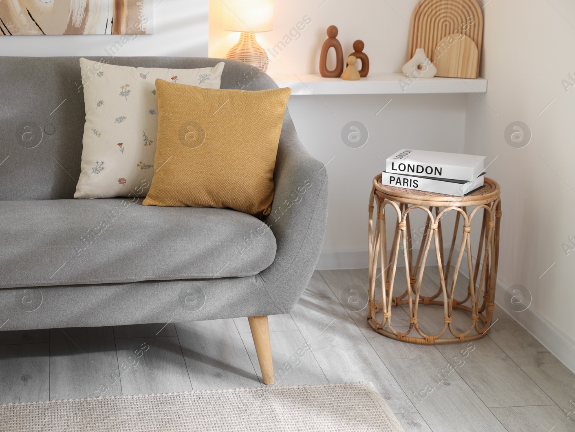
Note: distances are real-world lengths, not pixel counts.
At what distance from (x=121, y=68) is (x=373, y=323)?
1.23 m

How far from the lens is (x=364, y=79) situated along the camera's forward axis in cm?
251

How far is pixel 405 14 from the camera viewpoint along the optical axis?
103 inches

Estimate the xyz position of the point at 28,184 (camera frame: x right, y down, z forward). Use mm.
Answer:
(-875, -105, 2041)

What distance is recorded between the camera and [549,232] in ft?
6.74

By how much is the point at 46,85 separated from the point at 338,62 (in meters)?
1.13

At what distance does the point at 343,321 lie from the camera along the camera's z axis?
7.24ft

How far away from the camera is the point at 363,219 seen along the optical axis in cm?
276

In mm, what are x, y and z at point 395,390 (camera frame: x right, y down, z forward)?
(315, 508, 1784)

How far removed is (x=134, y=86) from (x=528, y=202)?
1.42 metres

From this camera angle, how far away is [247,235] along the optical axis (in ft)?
5.59

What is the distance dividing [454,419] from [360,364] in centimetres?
36

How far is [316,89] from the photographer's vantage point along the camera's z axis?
7.92 ft

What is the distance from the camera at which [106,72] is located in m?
2.02

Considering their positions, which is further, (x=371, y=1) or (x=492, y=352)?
(x=371, y=1)

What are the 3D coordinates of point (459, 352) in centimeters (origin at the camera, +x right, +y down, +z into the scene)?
(56, 45, 202)

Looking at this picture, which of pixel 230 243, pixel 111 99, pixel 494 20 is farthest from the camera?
pixel 494 20

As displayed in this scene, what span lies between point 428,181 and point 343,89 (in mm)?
628

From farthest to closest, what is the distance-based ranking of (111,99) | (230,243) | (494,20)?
(494,20), (111,99), (230,243)

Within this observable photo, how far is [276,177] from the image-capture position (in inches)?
75.6

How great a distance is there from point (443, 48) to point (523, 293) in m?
1.06

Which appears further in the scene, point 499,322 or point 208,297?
point 499,322
